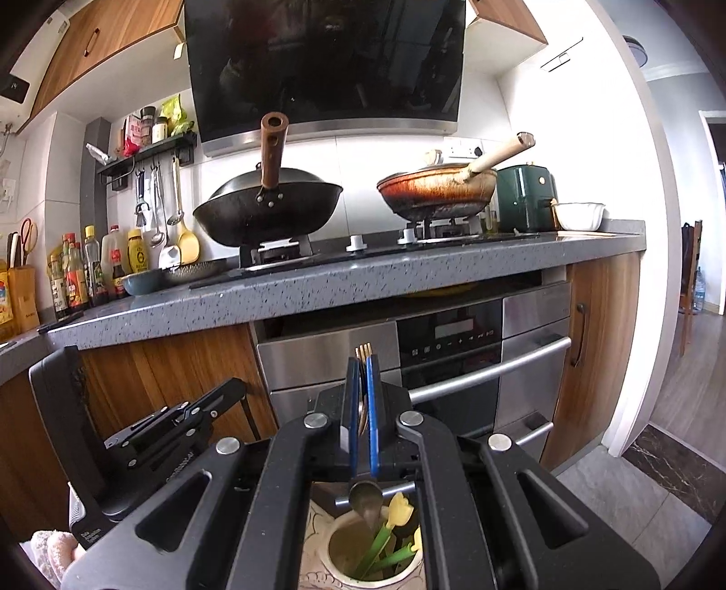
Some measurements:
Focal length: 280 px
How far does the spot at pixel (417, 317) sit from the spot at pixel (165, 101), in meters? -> 1.080 meters
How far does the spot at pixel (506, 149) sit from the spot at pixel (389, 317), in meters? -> 0.342 meters
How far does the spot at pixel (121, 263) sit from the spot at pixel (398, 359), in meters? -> 0.913 meters
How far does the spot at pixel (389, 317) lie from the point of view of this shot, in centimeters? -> 40.5 centimeters
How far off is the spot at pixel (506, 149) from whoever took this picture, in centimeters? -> 37.0 centimeters
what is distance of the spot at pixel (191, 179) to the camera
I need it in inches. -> 30.5 inches
